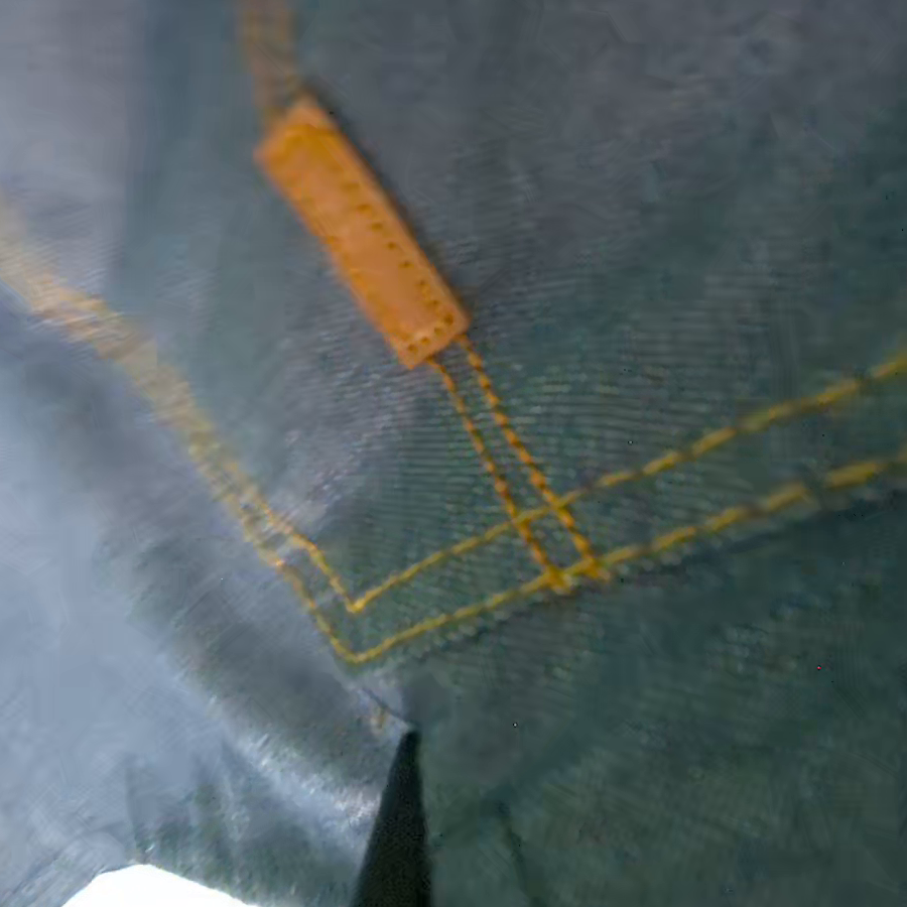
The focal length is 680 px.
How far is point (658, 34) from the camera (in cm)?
6.2
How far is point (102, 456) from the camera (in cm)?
12.4
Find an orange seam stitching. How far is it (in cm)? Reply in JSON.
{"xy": [450, 386], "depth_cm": 9.1}
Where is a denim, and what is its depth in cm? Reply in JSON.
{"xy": [767, 68], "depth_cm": 5.9}
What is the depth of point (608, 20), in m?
0.063
